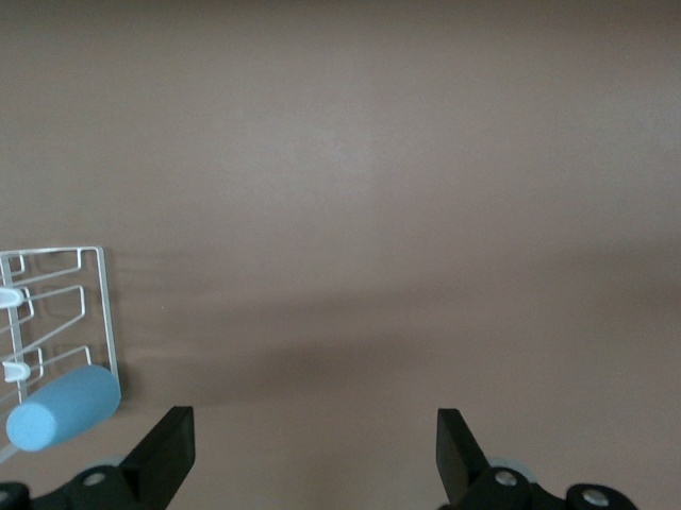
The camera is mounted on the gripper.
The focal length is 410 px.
Q1. Along the viewing direction, how far away is the spot at (543, 116)?
A1. 22.9 inches

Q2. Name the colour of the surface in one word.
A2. Beige

Q3. Check whether the distance from the camera to the rack at (102, 308) is below 15 inches. Return a boolean.
A3. false

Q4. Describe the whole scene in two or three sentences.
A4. A white wire rack stands at the left edge of a plain beige-brown surface, with a light blue, rounded cylindrical object at its lower end. Two black gripper fingers reach in from the bottom of the view, and soft shadows fall across the otherwise empty surface.

Q5. How much is the distance from the rack at (102, 308) to the spot at (492, 458)?
A5. 24.6 inches

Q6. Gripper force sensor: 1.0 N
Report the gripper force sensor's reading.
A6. 1.0 N

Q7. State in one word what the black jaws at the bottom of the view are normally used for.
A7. Gripping

Q8. Quick one: depth of the spot at (445, 210)?
A8. 23.3 inches

